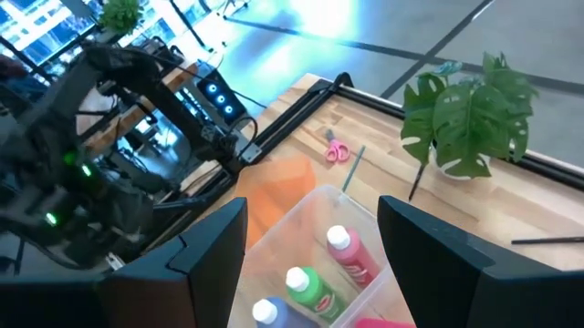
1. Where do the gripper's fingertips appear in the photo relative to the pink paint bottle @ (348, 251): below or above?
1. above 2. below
1
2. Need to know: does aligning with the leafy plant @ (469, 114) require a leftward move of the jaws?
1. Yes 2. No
2
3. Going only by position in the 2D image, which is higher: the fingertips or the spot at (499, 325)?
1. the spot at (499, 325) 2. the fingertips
2
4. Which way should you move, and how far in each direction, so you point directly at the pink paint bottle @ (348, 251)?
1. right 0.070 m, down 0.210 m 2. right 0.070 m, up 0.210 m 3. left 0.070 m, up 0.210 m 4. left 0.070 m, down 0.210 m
1
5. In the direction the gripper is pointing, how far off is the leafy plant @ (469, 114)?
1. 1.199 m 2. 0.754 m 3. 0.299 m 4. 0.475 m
3
